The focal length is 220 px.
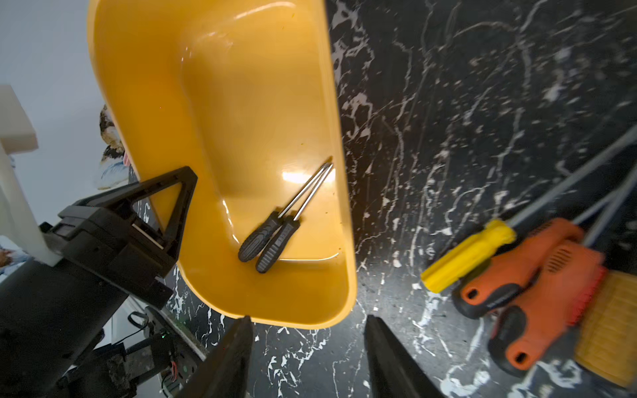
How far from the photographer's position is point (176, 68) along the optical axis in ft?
0.664

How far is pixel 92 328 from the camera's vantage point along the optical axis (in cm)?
12.9

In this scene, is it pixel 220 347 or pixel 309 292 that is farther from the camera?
pixel 309 292

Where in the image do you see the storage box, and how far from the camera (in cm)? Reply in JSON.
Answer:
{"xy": [138, 86], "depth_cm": 17.6}

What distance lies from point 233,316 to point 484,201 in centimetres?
23.0

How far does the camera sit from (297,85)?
197 millimetres

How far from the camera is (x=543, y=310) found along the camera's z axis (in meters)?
0.129

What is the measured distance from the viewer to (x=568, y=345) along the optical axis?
0.148 meters

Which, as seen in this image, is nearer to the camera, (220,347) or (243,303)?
(220,347)

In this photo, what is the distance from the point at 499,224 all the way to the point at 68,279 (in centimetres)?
26.8

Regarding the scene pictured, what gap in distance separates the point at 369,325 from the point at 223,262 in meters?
0.194

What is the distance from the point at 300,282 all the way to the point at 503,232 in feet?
0.566

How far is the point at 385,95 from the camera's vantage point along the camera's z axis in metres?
0.204

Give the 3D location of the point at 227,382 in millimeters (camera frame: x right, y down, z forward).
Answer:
(-26, 52, 69)

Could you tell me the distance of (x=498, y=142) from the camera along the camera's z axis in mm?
162

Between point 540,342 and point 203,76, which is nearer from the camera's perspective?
point 540,342

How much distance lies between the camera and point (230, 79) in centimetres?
20.6

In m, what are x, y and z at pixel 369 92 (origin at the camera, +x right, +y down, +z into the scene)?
(0.056, -0.097, 0.212)
